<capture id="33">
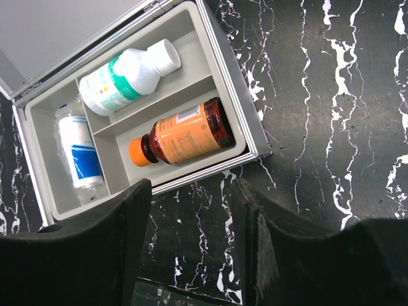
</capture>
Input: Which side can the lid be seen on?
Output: left
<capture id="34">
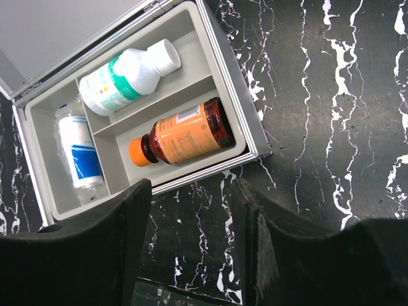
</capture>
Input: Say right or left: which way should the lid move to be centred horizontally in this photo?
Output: right
